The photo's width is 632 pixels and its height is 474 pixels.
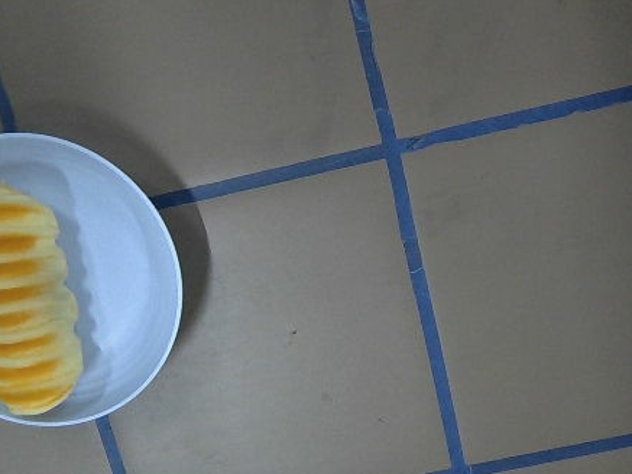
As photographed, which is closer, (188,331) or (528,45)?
(528,45)

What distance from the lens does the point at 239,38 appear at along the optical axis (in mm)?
441

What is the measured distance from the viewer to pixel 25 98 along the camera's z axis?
46.5 centimetres

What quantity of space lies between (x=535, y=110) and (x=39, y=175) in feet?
1.088

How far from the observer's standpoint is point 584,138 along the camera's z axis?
428 millimetres

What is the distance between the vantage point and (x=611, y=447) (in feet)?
1.519

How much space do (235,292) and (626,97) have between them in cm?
29.1

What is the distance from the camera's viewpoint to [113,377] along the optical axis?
1.587 ft

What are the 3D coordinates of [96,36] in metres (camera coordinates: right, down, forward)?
(-0.142, -0.130, 0.452)

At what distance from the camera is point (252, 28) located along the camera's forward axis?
439 mm

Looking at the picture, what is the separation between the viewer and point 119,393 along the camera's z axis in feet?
1.557

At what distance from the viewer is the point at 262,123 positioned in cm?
45.0

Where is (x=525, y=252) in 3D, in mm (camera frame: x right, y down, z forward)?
(142, 10, 445)

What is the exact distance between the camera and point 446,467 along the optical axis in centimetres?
47.9

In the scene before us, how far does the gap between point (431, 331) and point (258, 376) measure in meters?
0.128

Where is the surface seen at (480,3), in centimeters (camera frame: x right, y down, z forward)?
(10.4, -14.7, 42.1)

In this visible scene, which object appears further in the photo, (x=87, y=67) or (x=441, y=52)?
(x=87, y=67)

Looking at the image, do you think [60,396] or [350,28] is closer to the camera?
[350,28]

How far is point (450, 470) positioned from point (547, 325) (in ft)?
0.419

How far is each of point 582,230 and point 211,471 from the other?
0.316 meters

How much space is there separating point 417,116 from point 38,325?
0.281 m
